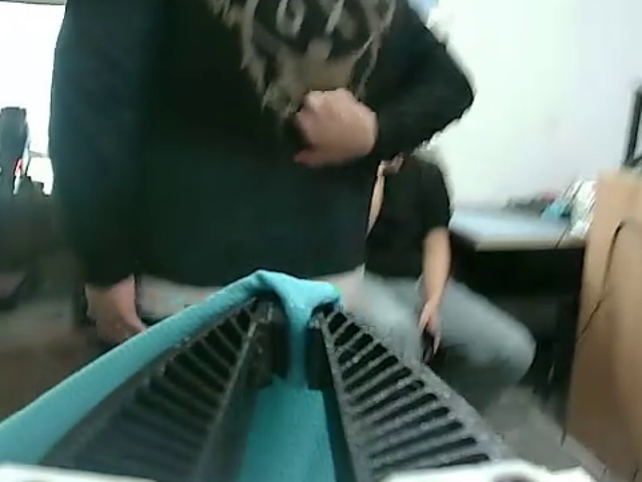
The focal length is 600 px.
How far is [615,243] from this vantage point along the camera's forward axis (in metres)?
1.713

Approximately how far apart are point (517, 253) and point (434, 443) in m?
1.995

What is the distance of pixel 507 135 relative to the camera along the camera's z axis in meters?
2.584

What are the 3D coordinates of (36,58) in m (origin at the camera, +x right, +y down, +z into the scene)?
(-0.889, -0.572, 1.879)

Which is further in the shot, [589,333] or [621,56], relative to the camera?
[621,56]

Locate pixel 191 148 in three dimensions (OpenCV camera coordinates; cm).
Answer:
(-16.8, -12.0, 77.9)

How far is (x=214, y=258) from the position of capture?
2.667ft

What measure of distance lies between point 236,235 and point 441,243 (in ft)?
3.400

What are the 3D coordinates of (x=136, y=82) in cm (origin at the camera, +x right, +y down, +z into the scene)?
(-21.7, -18.8, 70.7)

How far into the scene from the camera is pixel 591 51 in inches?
101.29

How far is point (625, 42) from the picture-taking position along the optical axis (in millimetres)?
2589

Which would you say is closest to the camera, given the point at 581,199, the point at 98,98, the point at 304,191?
the point at 98,98

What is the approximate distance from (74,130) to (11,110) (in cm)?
134.6

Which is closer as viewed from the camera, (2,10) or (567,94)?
(2,10)

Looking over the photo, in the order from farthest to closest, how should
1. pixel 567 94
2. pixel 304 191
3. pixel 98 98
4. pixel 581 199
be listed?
pixel 567 94 > pixel 581 199 > pixel 304 191 > pixel 98 98

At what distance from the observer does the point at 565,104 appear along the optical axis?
8.543ft

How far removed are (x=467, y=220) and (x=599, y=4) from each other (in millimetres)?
1271

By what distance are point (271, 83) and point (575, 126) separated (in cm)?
222.3

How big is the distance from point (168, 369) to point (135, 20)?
685 millimetres

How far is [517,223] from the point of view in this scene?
2.012 metres

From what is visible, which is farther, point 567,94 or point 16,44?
point 567,94

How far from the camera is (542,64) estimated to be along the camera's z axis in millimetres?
2544

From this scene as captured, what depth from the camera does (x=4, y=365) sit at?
1867 millimetres
